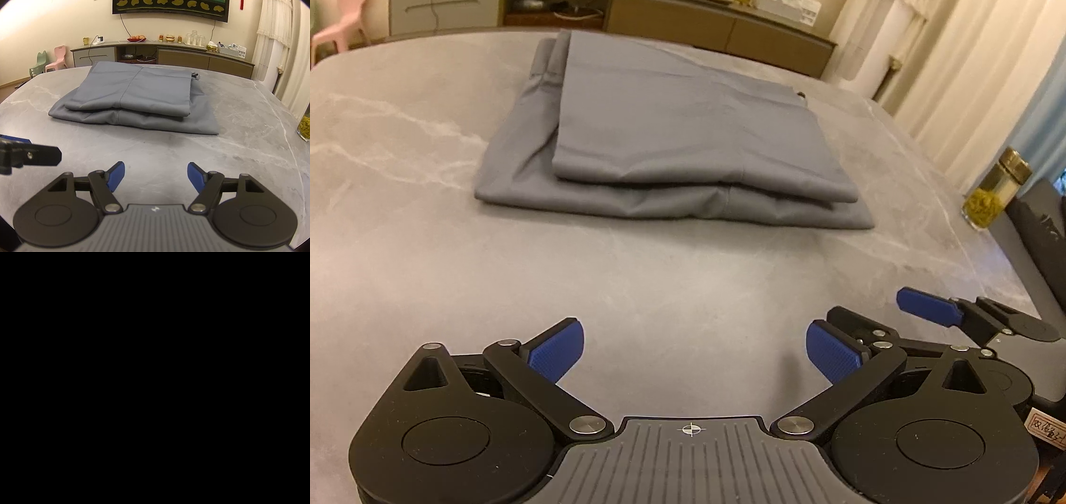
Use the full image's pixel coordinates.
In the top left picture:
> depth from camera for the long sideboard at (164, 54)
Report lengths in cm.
Roughly 144.5cm from the viewpoint.
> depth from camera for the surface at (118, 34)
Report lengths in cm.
Roughly 163.3cm from the viewpoint.
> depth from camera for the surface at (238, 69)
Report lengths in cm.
Roughly 142.2cm from the viewpoint.
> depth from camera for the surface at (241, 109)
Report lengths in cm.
Roughly 34.2cm from the viewpoint.
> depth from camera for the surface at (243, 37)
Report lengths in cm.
Roughly 144.9cm from the viewpoint.
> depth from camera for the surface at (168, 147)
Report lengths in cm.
Roughly 23.8cm from the viewpoint.
